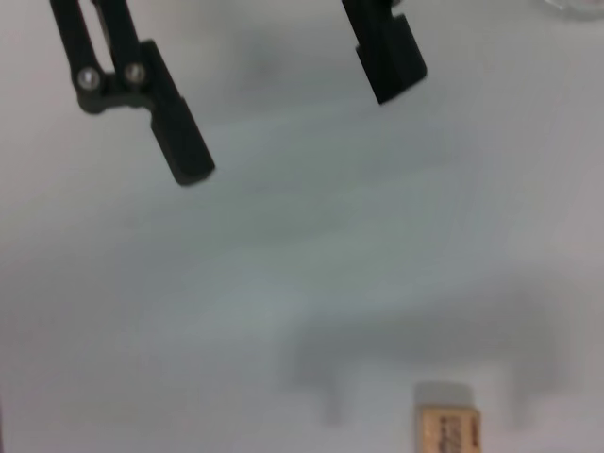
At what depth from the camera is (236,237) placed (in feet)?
0.798

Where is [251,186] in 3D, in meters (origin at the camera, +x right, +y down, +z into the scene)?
(-0.025, -0.018, 0.248)

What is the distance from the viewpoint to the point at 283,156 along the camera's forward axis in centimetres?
25.0

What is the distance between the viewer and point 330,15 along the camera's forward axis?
263 millimetres

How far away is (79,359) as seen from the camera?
9.28 inches

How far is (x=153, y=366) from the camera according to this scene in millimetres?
233

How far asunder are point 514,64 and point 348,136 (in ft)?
0.260

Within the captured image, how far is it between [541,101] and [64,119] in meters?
0.211

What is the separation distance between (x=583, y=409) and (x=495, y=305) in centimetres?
4.9

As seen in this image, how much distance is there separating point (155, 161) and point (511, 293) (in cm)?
16.1

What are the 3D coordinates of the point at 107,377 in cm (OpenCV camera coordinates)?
(-8.1, 6.1, 23.3)

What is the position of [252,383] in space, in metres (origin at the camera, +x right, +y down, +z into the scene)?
(-0.022, 0.062, 0.229)

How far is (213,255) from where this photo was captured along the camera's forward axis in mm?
242

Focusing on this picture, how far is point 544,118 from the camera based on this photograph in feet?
0.809

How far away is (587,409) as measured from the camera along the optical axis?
21.9cm

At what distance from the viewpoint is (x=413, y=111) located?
25.1 cm

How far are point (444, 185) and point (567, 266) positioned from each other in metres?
0.059

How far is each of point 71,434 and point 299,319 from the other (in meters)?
0.101
